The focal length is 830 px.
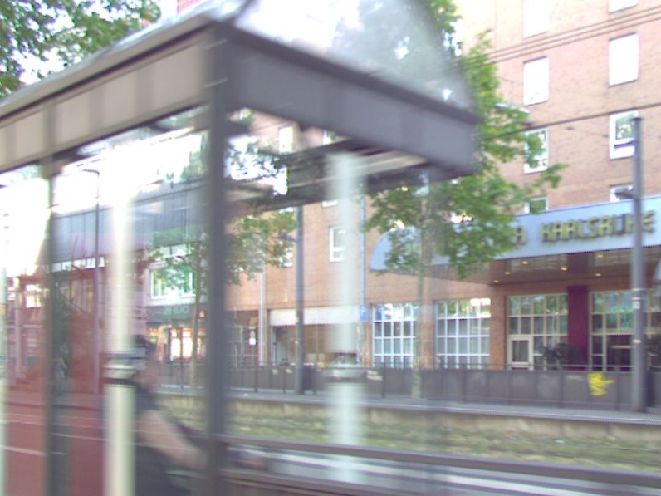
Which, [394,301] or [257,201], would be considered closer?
[257,201]

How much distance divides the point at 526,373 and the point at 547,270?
1444cm

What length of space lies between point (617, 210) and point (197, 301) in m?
21.4

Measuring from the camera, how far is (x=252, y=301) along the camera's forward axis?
344cm

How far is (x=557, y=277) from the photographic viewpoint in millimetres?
32317

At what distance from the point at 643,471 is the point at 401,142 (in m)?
8.05

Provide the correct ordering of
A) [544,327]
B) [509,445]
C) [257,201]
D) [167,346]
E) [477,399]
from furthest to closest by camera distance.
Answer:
[544,327]
[477,399]
[509,445]
[257,201]
[167,346]

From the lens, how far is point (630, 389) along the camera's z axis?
1717cm

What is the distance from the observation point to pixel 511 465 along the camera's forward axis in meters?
11.2

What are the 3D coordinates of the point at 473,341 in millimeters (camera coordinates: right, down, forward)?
(6323, 3952, 35781)

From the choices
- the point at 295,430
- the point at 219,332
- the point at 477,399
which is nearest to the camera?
the point at 219,332

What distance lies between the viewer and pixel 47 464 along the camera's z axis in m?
9.47

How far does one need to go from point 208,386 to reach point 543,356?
3086 centimetres

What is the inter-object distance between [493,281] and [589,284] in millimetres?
4557

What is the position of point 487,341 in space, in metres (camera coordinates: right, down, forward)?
(6.72, 3.81, 34.56)

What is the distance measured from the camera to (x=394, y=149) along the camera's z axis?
16.6ft

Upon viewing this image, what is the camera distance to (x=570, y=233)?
23.9 meters

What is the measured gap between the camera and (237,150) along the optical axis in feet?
11.4

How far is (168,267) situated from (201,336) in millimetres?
26417

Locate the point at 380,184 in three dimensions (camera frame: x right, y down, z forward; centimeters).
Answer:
(32, -37, 517)

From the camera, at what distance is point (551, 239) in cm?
2425

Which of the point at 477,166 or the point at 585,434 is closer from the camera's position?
the point at 477,166
